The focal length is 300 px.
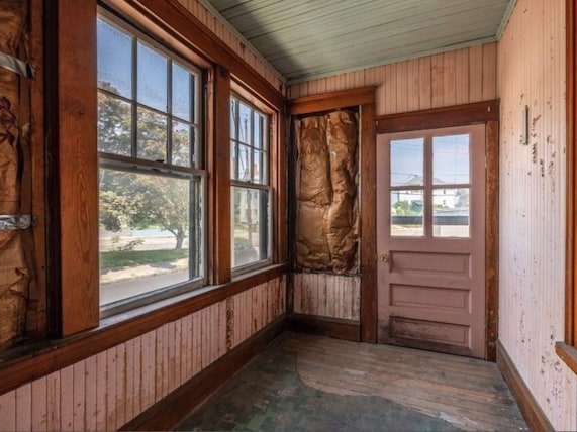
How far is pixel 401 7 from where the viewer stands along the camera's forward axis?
2.19 meters

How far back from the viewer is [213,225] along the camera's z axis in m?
2.24

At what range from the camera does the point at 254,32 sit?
249cm

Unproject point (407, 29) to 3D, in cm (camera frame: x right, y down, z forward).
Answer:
(98, -153, 246)

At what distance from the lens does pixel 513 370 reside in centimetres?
210

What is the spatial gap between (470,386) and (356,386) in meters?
0.86

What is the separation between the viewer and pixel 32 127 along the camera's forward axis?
4.10 ft

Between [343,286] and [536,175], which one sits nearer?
[536,175]

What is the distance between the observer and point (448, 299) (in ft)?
9.11

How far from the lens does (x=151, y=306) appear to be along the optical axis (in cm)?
175

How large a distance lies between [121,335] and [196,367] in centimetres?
70

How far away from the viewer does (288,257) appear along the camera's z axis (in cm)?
338

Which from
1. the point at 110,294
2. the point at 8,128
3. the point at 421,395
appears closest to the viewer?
the point at 8,128

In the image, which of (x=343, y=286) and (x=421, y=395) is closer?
(x=421, y=395)

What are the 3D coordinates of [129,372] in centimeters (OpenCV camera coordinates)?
(-83, 82, 158)

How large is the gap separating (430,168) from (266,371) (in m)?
2.33

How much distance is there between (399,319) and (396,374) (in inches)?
24.9

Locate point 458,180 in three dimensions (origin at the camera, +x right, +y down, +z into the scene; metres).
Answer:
(1.56, -0.33, 2.74)

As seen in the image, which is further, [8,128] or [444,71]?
[444,71]

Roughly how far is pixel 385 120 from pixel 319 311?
6.86ft

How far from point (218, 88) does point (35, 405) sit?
2.06 metres

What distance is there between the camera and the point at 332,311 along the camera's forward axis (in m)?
3.19

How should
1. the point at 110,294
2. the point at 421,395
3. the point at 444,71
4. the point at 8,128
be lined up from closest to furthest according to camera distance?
the point at 8,128 → the point at 110,294 → the point at 421,395 → the point at 444,71
